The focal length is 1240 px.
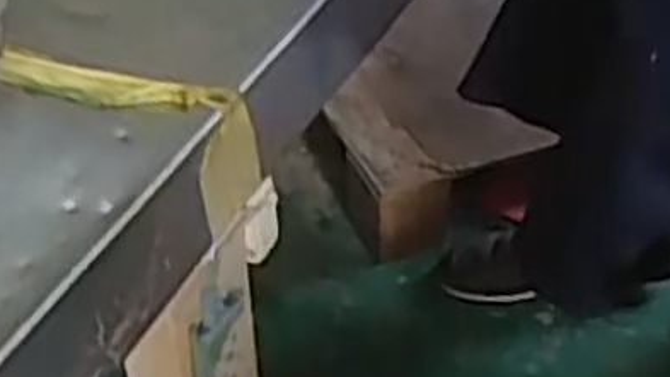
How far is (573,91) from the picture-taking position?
1132 millimetres

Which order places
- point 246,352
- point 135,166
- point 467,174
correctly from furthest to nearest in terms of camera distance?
1. point 467,174
2. point 246,352
3. point 135,166

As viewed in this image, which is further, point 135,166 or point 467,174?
point 467,174

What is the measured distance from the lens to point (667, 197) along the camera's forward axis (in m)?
0.964

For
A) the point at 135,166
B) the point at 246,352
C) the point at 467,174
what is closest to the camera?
the point at 135,166

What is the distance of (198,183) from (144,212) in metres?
0.036

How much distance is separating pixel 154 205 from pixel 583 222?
102.8cm

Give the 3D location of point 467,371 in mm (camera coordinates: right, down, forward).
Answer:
(145, 198, 1343)

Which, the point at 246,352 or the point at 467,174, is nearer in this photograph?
the point at 246,352

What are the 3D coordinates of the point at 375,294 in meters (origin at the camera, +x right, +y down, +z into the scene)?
(0.047, 0.120, 1.413)

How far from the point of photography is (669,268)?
140.5 centimetres

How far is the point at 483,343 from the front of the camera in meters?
1.359

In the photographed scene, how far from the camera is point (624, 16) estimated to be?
3.348 ft

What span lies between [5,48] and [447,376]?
0.875 meters

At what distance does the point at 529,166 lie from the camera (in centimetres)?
138.4

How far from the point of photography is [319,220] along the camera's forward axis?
159.5 cm

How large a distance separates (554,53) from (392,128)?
42.3 centimetres

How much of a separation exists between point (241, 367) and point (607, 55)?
0.416 metres

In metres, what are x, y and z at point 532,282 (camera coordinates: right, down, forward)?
(0.240, 0.114, 1.494)

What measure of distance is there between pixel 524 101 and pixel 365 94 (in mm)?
354

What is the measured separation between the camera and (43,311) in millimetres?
428

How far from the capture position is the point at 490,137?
4.799ft
